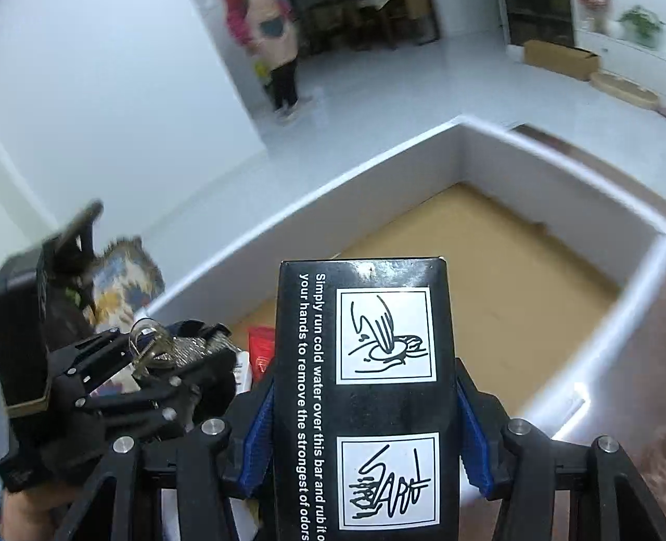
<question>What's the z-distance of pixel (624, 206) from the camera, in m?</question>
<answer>Maybe 0.217 metres.</answer>
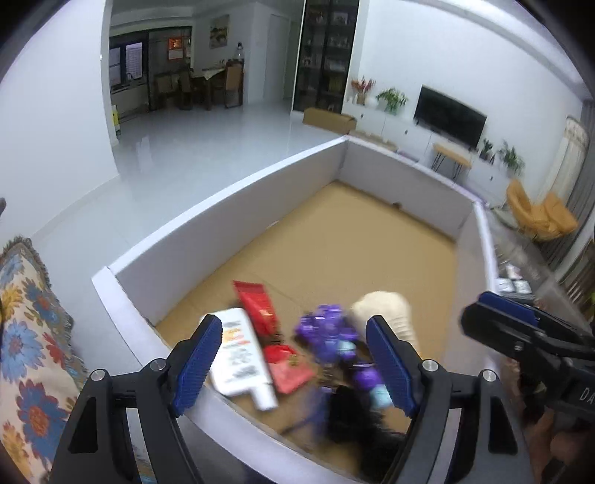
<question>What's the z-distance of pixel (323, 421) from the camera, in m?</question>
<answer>Maybe 0.163 metres.</answer>
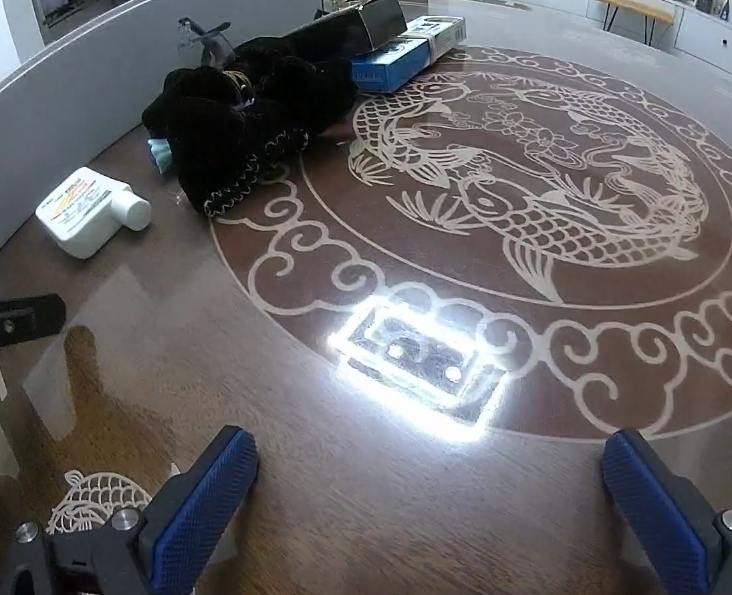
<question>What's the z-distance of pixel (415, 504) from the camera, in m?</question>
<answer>Maybe 0.101 metres.</answer>
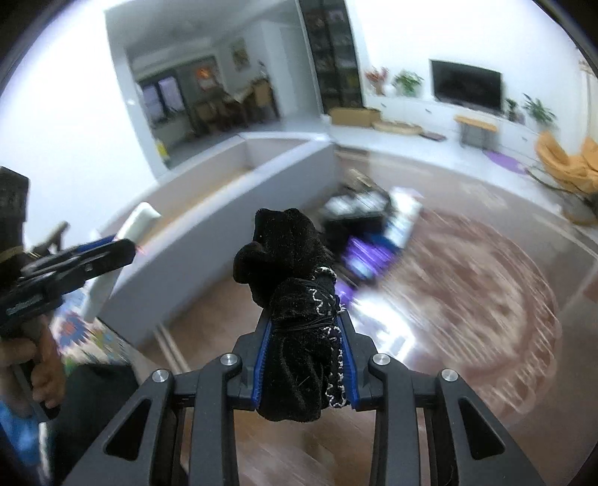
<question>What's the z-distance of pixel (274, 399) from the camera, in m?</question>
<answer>Maybe 0.084 metres.</answer>
